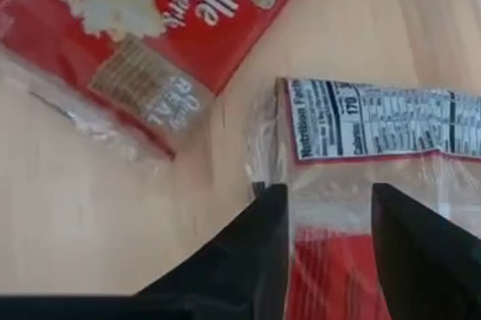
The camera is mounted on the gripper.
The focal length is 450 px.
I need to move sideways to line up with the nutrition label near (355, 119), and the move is 17 millimeters right.
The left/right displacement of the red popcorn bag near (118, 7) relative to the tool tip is 79 millimeters left.
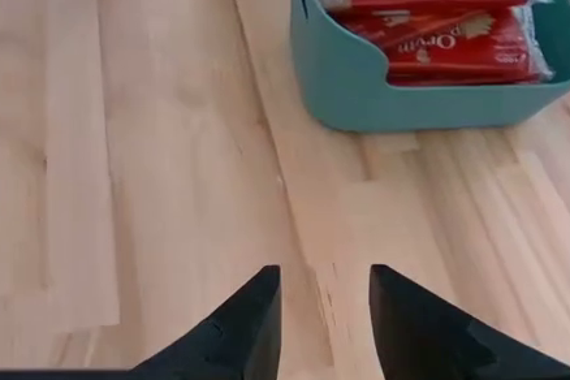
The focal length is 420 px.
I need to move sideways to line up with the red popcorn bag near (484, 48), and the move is 141 millimeters right.
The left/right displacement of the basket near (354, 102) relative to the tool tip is 41 millimeters right.
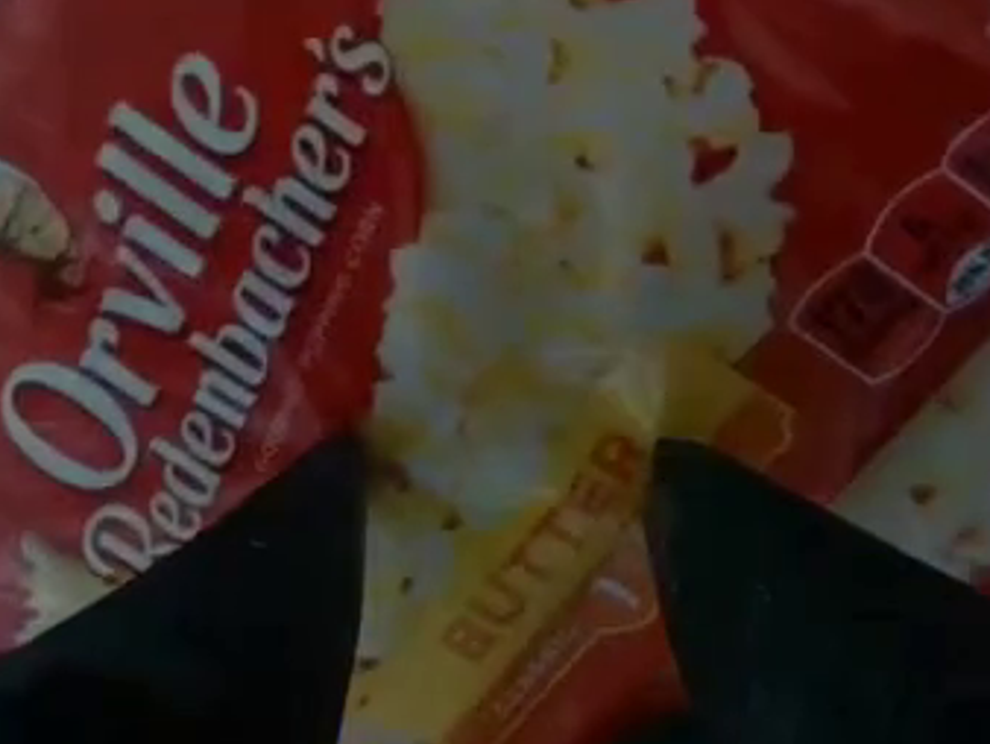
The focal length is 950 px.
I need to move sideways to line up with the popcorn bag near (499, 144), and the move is 4 millimeters left.
